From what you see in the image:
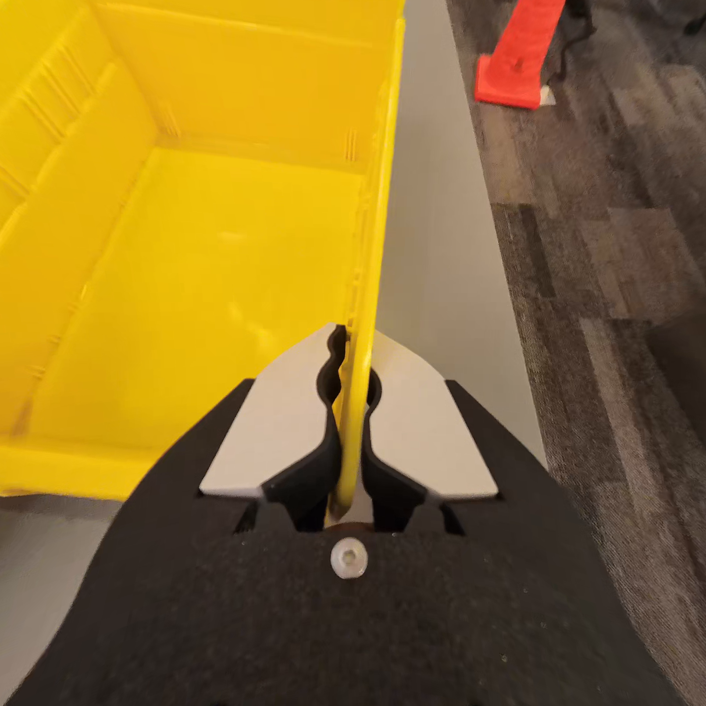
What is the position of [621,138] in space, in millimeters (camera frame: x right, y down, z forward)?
(1201, -958, 1323)

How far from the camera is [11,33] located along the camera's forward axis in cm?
15.8

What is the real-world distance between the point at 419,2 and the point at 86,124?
42.5cm

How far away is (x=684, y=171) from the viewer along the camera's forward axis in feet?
4.13

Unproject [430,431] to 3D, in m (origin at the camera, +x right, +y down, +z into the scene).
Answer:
(0.020, 0.020, 0.077)

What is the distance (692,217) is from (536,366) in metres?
0.99

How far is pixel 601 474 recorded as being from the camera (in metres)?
0.82

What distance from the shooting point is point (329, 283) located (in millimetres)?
220

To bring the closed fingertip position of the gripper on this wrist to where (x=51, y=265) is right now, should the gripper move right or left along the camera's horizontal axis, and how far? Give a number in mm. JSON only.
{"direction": "left", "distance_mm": 186}

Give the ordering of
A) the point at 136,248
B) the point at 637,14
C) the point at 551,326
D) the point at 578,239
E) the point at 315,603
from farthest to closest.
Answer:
the point at 637,14
the point at 578,239
the point at 551,326
the point at 136,248
the point at 315,603

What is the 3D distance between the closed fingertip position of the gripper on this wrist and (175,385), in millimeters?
126

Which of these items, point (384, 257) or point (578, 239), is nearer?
point (384, 257)

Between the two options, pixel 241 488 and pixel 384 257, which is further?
pixel 384 257

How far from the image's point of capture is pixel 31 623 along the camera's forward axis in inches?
5.70

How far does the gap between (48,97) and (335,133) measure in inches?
7.17

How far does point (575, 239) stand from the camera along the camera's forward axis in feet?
3.64

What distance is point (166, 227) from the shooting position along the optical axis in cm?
22.9

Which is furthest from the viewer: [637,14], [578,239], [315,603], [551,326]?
[637,14]

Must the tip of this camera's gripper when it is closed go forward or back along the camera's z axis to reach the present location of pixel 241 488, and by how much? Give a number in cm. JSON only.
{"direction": "back", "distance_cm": 8.0}

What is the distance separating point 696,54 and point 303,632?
2897 millimetres

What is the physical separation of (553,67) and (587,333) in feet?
4.90

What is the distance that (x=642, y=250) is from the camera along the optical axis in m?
1.10

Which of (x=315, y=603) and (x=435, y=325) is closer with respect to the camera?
(x=315, y=603)

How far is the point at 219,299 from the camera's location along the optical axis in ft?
0.69

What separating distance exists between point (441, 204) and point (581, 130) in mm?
1684

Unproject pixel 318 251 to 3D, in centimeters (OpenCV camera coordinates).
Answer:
(-2.7, -7.9, 22.9)

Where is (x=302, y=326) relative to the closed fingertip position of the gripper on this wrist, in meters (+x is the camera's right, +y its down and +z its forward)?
(-0.035, -0.008, 0.064)
